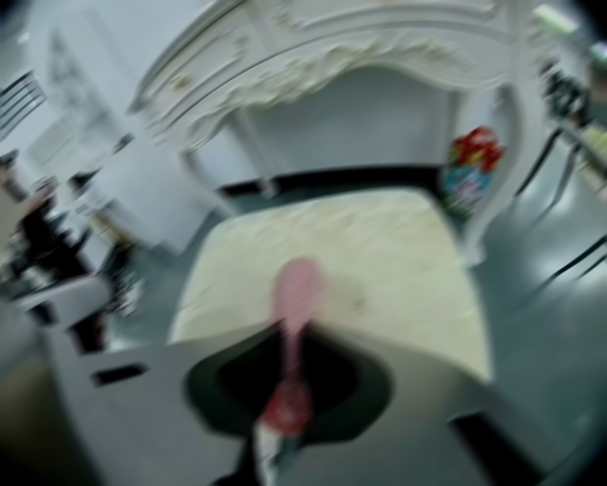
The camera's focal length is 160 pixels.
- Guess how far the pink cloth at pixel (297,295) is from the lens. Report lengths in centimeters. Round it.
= 10
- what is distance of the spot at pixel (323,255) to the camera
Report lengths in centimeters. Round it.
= 16
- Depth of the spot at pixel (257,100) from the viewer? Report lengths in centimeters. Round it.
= 26
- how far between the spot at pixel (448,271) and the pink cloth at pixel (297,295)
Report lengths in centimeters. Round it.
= 12
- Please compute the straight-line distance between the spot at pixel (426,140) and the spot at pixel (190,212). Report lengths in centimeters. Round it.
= 145
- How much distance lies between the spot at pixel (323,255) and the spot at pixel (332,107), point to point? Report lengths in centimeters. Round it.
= 70
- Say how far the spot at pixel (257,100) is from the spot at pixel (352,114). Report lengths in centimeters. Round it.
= 48
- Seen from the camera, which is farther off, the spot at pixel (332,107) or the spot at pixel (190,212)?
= spot at pixel (190,212)
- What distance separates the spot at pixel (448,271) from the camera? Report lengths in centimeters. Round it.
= 11
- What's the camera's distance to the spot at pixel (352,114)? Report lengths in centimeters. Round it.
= 56
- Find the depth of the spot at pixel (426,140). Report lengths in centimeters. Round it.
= 53
